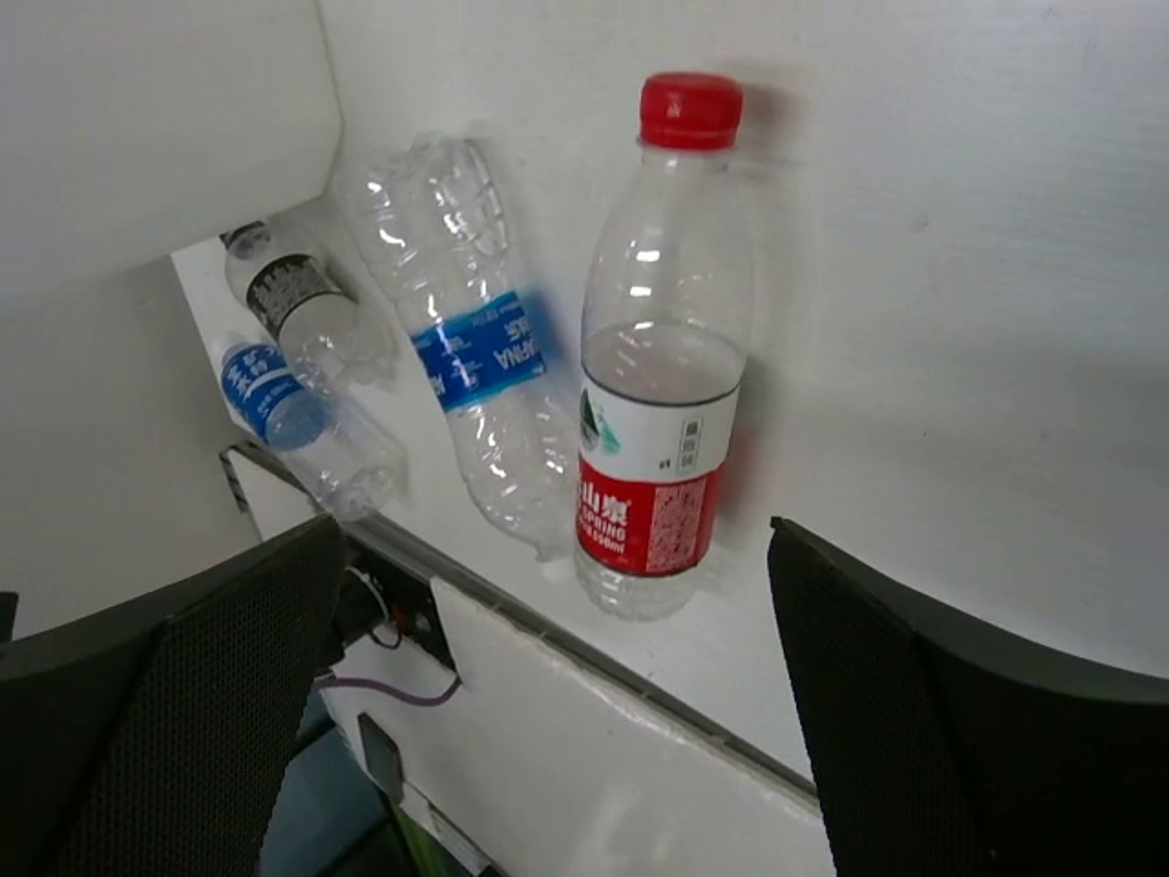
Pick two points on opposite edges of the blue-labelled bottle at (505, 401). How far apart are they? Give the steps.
Actual span ≈ 21.6 cm
Opposite edges: (399, 153), (569, 551)
Span in the image = √((569 - 399)² + (551 - 153)²) = 433 px
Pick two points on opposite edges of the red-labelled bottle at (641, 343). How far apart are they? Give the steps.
Actual span ≈ 6.0 cm
Opposite edges: (582, 337), (746, 354)
Span in the image = √((746 - 582)² + (354 - 337)²) = 165 px
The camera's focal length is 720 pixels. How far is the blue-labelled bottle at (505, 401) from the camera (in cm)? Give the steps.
Depth = focal length · actual span / span in the image = 720 · 21.6 / 433 = 35.9 cm
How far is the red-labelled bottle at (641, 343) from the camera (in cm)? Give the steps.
Depth = focal length · actual span / span in the image = 720 · 6.0 / 165 = 26.2 cm
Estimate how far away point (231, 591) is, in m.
0.103
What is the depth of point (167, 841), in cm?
8.8
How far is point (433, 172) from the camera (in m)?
0.334
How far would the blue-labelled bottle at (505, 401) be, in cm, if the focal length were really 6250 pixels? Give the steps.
Depth = focal length · actual span / span in the image = 6250 · 21.6 / 433 = 311.8 cm
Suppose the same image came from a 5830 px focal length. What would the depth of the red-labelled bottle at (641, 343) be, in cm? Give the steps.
Depth = focal length · actual span / span in the image = 5830 · 6.0 / 165 = 212.0 cm
